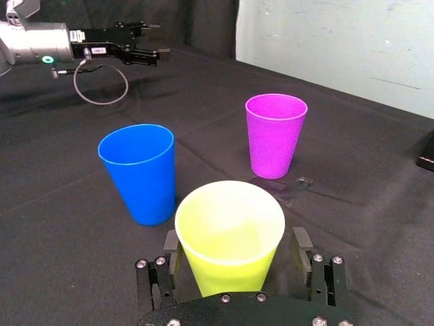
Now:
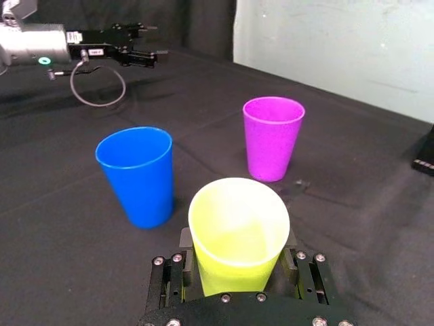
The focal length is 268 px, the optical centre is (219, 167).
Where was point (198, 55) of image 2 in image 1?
[200, 53]
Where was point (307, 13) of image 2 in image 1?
[310, 11]
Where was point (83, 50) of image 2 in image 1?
[85, 49]
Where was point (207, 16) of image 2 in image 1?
[210, 14]
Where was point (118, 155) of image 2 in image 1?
[120, 152]
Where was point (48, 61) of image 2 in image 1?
[51, 60]
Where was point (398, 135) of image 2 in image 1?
[402, 132]
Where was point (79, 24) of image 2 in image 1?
[82, 23]
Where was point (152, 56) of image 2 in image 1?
[154, 54]
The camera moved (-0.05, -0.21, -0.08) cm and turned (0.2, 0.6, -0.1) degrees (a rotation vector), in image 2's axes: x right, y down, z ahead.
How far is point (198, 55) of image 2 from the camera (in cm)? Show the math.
Match in image 1: (200, 53)
Lens distortion: small
Corrected for the turn = (200, 53) rotated by (-0.2, -0.6, 0.1) degrees = (197, 54)
Parallax in x = 197 − 198 = -1 px, too small to triangulate
Depth ≈ 75.1 cm
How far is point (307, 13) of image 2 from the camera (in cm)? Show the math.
Match in image 1: (310, 11)
Lens distortion: small
Corrected for the turn = (310, 11) rotated by (-0.2, -0.6, 0.1) degrees = (307, 13)
Parallax in x = 307 − 307 = 0 px, too small to triangulate
Depth ≈ 76.1 cm
